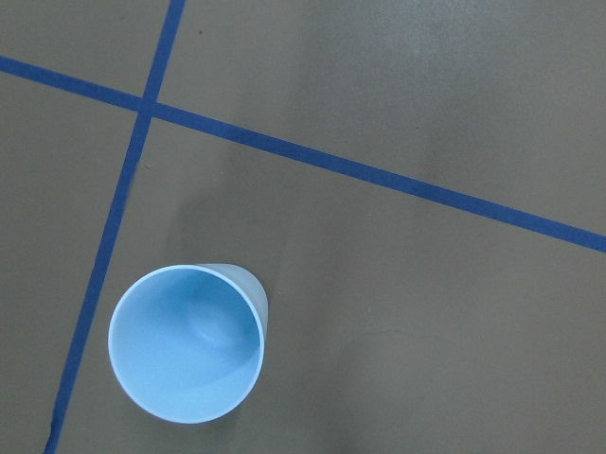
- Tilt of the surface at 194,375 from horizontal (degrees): 83
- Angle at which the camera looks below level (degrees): 86
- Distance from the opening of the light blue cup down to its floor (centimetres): 7.8
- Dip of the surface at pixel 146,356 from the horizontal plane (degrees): 81
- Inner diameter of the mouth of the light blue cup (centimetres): 7.2
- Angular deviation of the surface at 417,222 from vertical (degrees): 90
